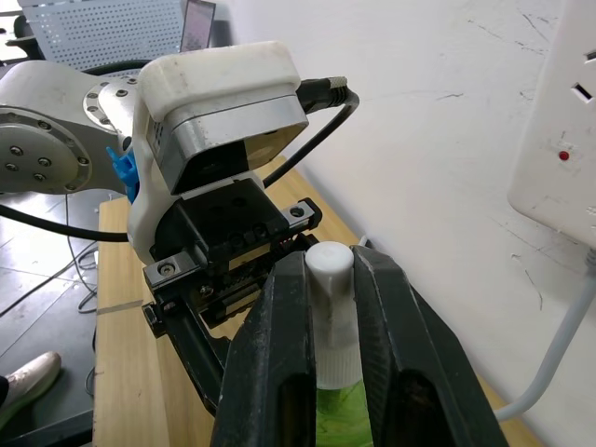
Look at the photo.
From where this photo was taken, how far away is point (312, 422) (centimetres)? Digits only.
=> 6.3
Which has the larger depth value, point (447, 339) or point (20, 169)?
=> point (20, 169)
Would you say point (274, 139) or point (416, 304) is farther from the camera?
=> point (274, 139)
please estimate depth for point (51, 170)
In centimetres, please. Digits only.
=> 19.3
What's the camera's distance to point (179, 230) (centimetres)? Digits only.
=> 14.6
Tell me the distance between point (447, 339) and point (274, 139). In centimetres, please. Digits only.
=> 7.4
